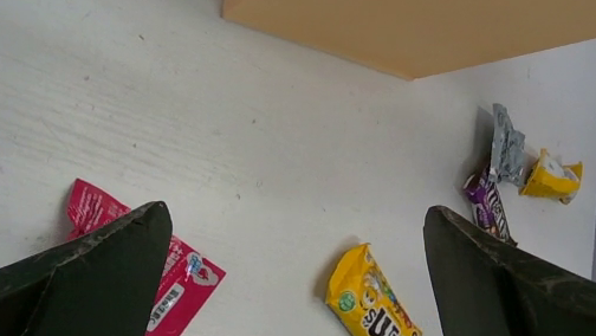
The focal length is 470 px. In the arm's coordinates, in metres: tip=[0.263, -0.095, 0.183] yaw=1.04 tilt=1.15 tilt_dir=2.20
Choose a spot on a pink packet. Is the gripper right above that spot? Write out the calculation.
Pink packet: pixel (190, 278)
Spot straight below the gripper: (116, 212)
Error right in the picture ≈ 0.041 m
Error up in the picture ≈ -0.041 m
Picture right, in the arm's axes = (cos(yaw), sin(yaw)) = (cos(1.04), sin(1.04)) = (0.506, 0.862)
Picture up, in the arm's axes = (-sin(yaw), cos(yaw)) = (-0.862, 0.506)
Move = error right × picture right + error up × picture up = 0.041 × (0.506, 0.862) + (-0.041) × (-0.862, 0.506) = (0.056, 0.015) m
New position = tip + move = (0.263, -0.095) + (0.056, 0.015) = (0.319, -0.080) m
Distance to move = √(0.056² + 0.015²) = 0.058 m
Lined up (within 0.02 m)? 0.058 ≥ 0.02, so no
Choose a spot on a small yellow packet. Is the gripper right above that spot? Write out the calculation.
Small yellow packet: pixel (361, 298)
Spot straight below the gripper: (116, 212)
Error right in the picture ≈ 0.189 m
Error up in the picture ≈ -0.069 m
Picture right, in the arm's axes = (cos(yaw), sin(yaw)) = (cos(1.04), sin(1.04)) = (0.506, 0.862)
Picture up, in the arm's axes = (-sin(yaw), cos(yaw)) = (-0.862, 0.506)
Move = error right × picture right + error up × picture up = 0.189 × (0.506, 0.862) + (-0.069) × (-0.862, 0.506) = (0.155, 0.128) m
New position = tip + move = (0.263, -0.095) + (0.155, 0.128) = (0.418, 0.033) m
Distance to move = √(0.155² + 0.128²) = 0.201 m
Lined up (within 0.02 m)? 0.201 ≥ 0.02, so no
